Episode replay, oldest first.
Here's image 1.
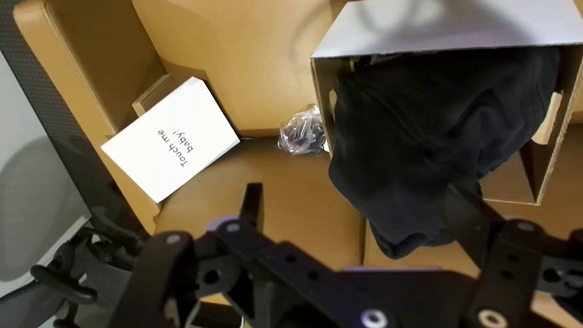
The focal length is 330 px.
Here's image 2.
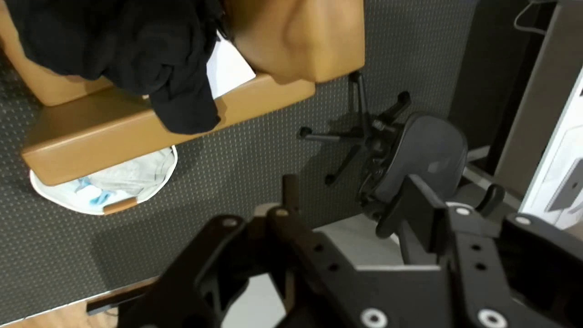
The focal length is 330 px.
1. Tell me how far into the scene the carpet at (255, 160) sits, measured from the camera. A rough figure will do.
178 cm.
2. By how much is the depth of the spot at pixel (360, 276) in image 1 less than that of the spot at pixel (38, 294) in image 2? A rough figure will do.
153 cm.
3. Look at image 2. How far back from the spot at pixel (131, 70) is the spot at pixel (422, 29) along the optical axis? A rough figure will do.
110 cm.
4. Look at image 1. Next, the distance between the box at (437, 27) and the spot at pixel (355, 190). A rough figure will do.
30 cm.
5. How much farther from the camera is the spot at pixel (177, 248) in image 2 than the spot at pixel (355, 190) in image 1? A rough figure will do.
123 cm.
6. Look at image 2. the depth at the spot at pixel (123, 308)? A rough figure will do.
179 cm.
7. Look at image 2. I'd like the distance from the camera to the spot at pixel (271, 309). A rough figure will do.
172 cm.
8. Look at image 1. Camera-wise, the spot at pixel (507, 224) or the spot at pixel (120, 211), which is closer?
The spot at pixel (507, 224).
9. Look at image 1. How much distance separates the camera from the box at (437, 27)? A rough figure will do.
54 cm.
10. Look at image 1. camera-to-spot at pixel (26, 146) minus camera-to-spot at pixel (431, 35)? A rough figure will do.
132 cm.
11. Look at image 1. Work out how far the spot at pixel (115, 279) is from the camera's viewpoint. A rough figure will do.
155 cm.
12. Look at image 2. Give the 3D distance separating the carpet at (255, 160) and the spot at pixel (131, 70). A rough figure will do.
110 cm.
